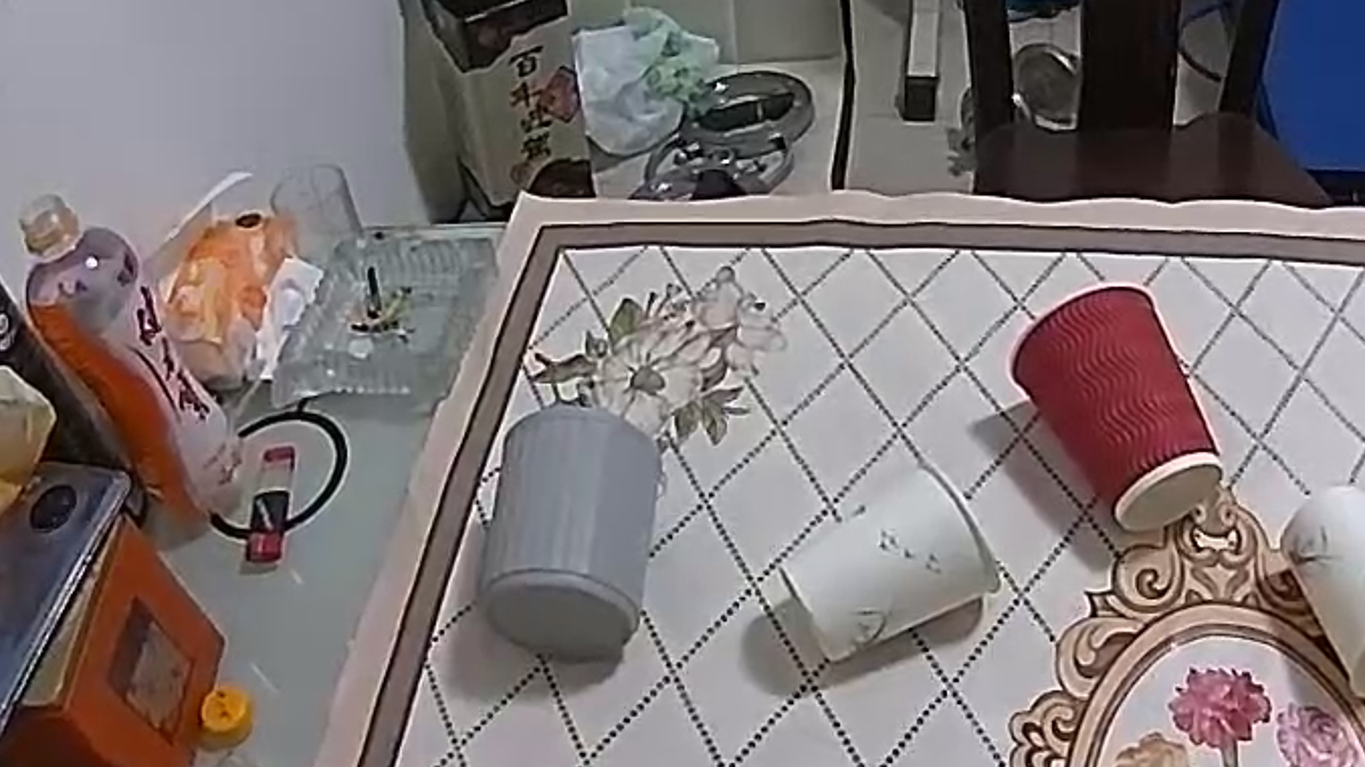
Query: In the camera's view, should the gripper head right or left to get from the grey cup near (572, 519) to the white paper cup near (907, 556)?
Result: right
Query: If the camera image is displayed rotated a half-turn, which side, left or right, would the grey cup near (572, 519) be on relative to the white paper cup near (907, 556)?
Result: right
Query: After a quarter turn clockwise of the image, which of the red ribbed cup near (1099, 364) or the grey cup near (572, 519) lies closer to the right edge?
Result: the red ribbed cup
